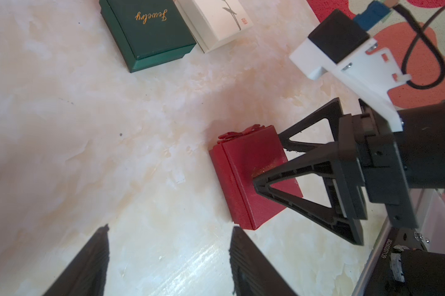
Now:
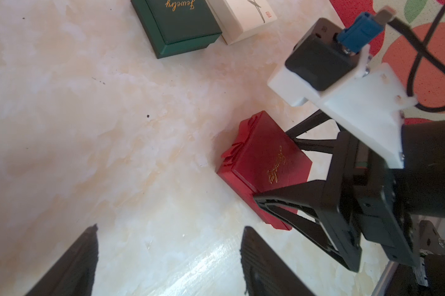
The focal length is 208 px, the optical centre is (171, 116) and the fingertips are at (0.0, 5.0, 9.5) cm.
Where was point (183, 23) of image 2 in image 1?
[154, 36]
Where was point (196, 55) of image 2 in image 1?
[172, 66]
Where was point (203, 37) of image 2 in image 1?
[177, 49]
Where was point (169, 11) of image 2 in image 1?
[139, 24]
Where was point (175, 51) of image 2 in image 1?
[148, 65]
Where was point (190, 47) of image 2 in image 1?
[164, 60]
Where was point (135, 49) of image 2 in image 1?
[106, 64]
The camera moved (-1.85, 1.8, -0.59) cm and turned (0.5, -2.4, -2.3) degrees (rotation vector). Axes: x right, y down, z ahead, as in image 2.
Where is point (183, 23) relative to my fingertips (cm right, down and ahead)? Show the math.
In image 1: (154, 36)
Lens distortion: small
With the camera's turn undone = (154, 36) rotated by (-0.5, 2.4, 2.3) degrees = (166, 38)
Parallax in x = 166 − 183 = -17 px
Pixels from centre = 166 − 171 = -5 px
Depth = (focal length × move right − pixels from centre × move ahead) / parallax = (208 × (-1.85) − (-5) × (-0.59)) / (-17) = (-384.8 − 2.95) / (-17) = -387.75 / (-17) = 22.8 cm
Right of the camera ≈ 1.3 cm
Down from the camera ≈ -9.6 cm
Offset = (right, down, depth) − fingertips = (1.3, -9.6, 22.8) − (0.0, 5.0, 9.5) = (1.3, -14.6, 13.3) cm
Would the fingertips close on that exact spot? no
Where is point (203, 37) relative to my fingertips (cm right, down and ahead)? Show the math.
In image 1: (177, 49)
Lens distortion: small
With the camera's turn undone = (177, 49) rotated by (-0.5, 2.4, 2.3) degrees = (188, 51)
Parallax in x = 188 − 203 = -15 px
Pixels from centre = 188 − 171 = 17 px
Depth = (focal length × move right − pixels from centre × move ahead) / parallax = (208 × (-1.85) − 17 × (-0.59)) / (-15) = (-384.8 − (-10.03)) / (-15) = -374.77 / (-15) = 25.0 cm
Right of the camera ≈ 3.9 cm
Down from the camera ≈ -8.9 cm
Offset = (right, down, depth) − fingertips = (3.9, -8.9, 25.0) − (0.0, 5.0, 9.5) = (3.9, -13.9, 15.5) cm
Would the fingertips close on that exact spot? no
